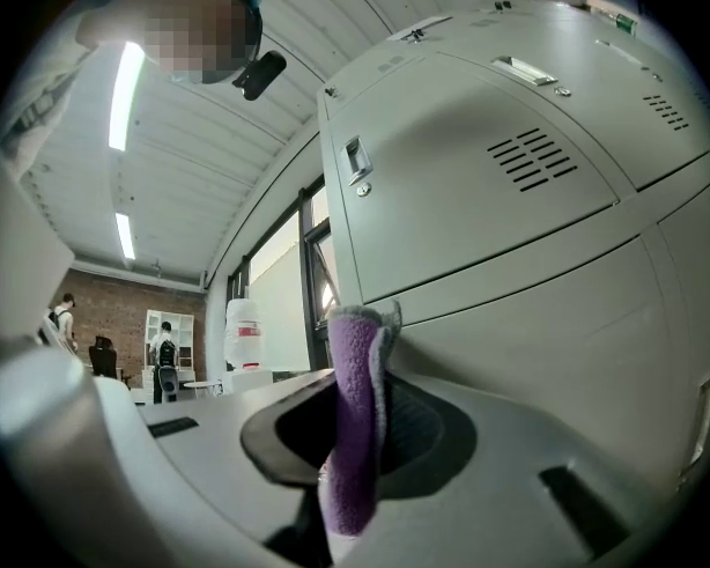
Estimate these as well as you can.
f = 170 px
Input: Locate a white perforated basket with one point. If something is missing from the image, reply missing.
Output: missing
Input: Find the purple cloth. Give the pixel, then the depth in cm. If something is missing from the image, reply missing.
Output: (360, 351), 8.8 cm
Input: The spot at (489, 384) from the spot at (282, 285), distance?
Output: Best guess: 193.8 cm.
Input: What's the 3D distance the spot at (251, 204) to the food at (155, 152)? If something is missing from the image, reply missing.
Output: missing
